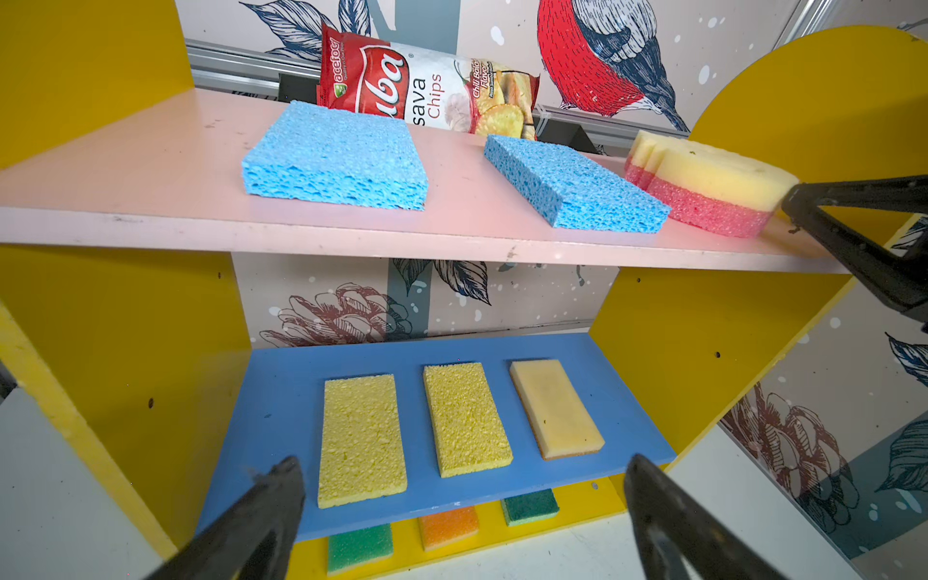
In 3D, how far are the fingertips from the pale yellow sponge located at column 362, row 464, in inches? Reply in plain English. About 10.0 inches from the pale yellow sponge located at column 362, row 464.
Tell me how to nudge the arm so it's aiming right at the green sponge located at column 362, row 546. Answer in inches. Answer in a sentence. It needs 4.2 inches left and 12.5 inches down.
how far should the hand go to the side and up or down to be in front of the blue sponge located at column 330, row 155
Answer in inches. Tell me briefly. Roughly 2.4 inches left and 2.7 inches up.
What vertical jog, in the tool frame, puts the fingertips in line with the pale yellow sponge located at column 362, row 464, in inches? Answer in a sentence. The up/down move of the end effector in its own frame that lines it up with the pale yellow sponge located at column 362, row 464 is 7.5 inches down.
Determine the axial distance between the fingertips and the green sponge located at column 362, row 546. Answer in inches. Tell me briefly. 5.5 inches along the approach axis.
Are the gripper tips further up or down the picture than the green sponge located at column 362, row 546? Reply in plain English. The gripper tips are further up in the picture.
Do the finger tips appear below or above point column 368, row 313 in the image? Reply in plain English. The finger tips appear below point column 368, row 313 in the image.
